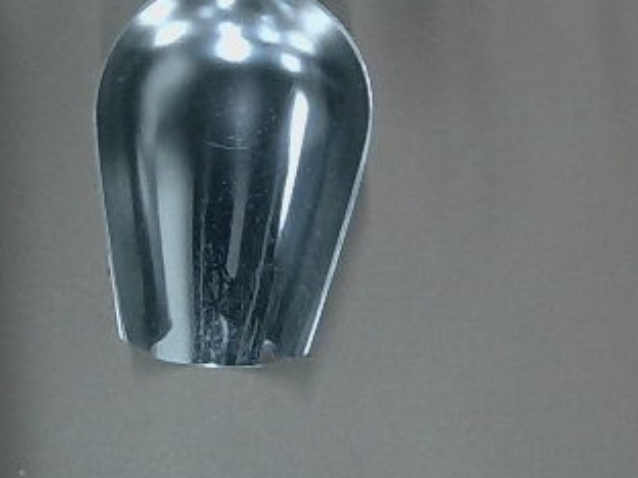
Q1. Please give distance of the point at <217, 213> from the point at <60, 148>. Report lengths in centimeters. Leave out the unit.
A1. 7.1

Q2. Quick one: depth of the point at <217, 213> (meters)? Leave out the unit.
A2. 0.337

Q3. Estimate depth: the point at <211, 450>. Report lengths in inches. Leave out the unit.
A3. 14.6

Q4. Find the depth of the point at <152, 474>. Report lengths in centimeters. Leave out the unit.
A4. 36.9

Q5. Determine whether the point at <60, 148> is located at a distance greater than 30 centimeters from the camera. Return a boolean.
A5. True

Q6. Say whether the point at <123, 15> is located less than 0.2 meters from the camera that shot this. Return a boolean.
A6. False

